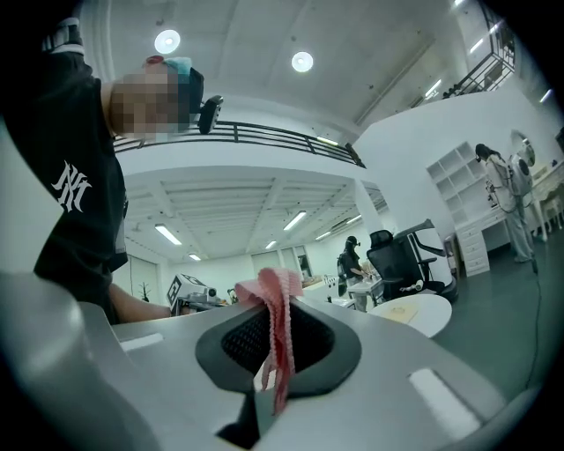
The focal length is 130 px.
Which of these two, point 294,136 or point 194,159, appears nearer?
point 194,159

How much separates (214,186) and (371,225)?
121.09 inches

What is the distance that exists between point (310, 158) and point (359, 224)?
16.507 feet

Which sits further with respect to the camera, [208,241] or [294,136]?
[208,241]

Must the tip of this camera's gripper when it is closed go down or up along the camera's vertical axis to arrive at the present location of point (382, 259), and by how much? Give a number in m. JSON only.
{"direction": "down", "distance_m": 0.336}

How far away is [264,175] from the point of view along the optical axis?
1.937 metres

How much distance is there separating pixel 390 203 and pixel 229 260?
22.693ft

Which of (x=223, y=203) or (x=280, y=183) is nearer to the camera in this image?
(x=280, y=183)

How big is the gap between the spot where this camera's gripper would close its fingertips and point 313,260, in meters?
7.423

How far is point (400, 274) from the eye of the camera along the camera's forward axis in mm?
1272

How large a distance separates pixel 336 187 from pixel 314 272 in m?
4.954

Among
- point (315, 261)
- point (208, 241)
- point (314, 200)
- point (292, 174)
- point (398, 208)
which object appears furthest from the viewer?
point (315, 261)

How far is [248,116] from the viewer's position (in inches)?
108.09

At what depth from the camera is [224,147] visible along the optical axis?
1.616 m

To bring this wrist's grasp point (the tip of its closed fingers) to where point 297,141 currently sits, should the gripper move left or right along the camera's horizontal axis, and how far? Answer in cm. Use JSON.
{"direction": "right", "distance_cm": 35.3}

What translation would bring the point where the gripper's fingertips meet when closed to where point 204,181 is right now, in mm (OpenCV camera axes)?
(-1294, -848, 1854)

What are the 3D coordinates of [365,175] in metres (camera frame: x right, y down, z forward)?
(2.096, -1.339, 2.909)

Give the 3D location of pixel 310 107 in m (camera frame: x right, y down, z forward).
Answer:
(1.006, -4.307, 3.675)

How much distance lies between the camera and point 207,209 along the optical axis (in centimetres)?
273.2

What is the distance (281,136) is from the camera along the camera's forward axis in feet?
8.023

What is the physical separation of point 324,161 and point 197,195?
2546 mm

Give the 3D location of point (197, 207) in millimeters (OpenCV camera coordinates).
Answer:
(-1808, -457, 2558)

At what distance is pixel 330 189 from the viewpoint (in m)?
3.422

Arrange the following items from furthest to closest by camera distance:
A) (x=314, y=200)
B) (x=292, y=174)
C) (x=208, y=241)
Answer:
(x=208, y=241) > (x=314, y=200) > (x=292, y=174)

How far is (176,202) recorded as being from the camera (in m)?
2.150

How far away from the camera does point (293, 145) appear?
8.382ft

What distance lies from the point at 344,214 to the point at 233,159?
524.1cm
